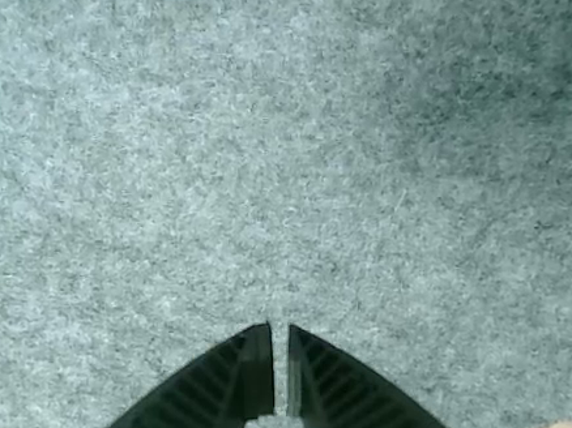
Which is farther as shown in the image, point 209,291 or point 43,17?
point 209,291

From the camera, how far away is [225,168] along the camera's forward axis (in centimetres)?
19.9

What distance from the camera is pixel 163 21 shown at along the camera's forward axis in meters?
0.188

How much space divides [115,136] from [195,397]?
0.118 meters

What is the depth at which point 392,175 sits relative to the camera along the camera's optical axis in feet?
0.636

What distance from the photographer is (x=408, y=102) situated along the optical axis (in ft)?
0.613

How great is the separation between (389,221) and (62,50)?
0.392 ft

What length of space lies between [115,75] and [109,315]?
0.285ft

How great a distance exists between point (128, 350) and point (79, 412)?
3.6cm

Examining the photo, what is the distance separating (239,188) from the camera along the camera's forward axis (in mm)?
201

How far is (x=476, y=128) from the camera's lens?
0.187 metres

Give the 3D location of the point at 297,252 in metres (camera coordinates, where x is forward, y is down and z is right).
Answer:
(0.205, 0.013, 0.004)

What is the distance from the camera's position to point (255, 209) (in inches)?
7.96

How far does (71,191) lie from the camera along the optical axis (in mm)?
207

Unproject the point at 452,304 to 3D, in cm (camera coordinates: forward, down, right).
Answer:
(20.5, 3.2, 5.9)

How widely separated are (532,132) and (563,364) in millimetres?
84

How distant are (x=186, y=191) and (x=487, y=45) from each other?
0.107 m

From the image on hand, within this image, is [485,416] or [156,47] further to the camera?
[485,416]

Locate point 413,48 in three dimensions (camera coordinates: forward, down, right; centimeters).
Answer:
(18.2, -5.1, 3.9)

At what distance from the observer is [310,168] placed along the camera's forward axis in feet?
0.643

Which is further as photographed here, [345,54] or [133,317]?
[133,317]
